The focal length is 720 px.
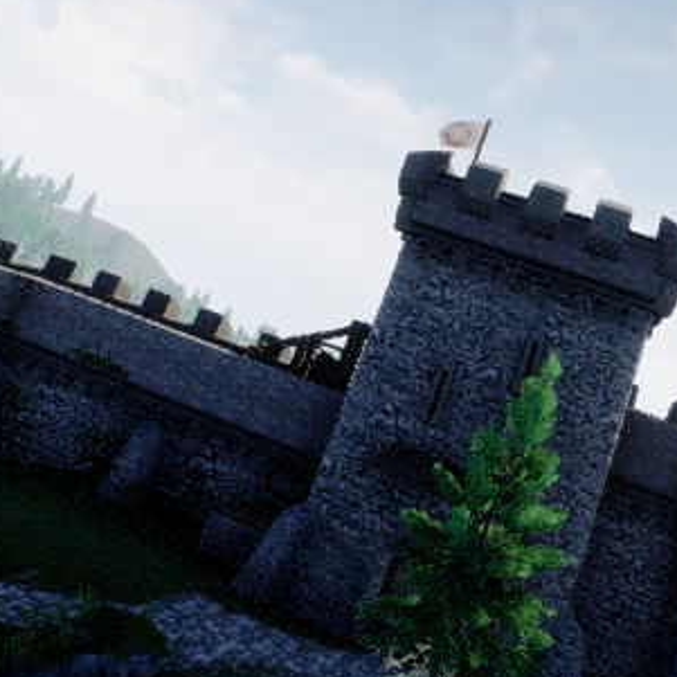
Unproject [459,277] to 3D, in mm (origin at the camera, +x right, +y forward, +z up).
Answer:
(4733, 27333, 2296)

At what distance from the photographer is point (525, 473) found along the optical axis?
60.4 ft

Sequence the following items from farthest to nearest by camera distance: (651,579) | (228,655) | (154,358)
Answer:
(154,358), (651,579), (228,655)

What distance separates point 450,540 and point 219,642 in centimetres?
964

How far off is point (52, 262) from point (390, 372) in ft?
70.8

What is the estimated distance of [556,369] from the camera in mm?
18578

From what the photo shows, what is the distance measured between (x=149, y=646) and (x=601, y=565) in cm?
1631

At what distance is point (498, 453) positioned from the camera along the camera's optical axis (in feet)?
64.8

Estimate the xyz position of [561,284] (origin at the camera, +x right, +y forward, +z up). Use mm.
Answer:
(8385, 26117, 1924)

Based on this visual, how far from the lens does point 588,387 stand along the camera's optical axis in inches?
1010

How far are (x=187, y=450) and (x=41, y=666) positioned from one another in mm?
15933

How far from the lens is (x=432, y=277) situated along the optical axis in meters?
27.7

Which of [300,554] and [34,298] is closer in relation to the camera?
[300,554]

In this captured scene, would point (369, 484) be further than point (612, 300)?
Yes

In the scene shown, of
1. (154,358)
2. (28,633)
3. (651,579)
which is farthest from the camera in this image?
(154,358)

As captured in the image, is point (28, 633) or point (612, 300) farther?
point (612, 300)

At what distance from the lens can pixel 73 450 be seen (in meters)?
35.7

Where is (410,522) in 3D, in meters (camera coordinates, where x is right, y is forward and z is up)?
(2.03, 19.55, -4.52)

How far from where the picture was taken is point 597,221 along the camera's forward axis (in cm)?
2485

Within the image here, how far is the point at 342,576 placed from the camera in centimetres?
2789

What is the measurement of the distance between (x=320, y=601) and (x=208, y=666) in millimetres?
5584

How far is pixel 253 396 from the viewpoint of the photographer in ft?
108

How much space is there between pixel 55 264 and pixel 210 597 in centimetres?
2121
